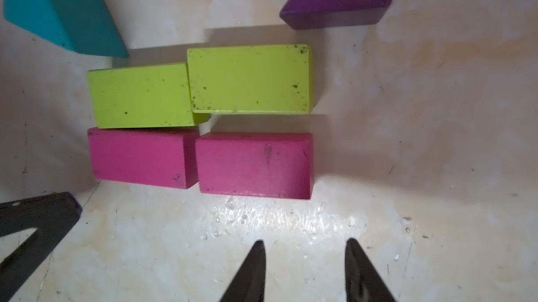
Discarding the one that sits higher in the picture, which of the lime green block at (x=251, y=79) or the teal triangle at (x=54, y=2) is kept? the lime green block
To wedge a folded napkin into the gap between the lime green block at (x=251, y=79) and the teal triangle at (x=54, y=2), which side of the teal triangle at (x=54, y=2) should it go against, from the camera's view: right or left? right
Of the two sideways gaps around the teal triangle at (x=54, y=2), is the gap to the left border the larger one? no
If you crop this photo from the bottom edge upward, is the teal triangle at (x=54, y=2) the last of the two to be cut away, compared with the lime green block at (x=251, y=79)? yes
